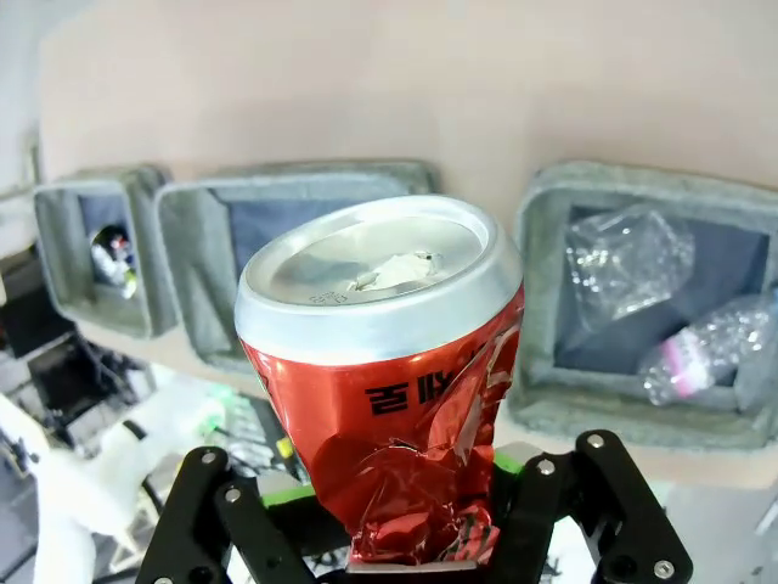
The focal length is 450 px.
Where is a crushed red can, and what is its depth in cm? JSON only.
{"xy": [379, 310], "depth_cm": 7.8}
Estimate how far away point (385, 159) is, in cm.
41.1
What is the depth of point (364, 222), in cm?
12.2
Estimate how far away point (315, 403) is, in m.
0.084
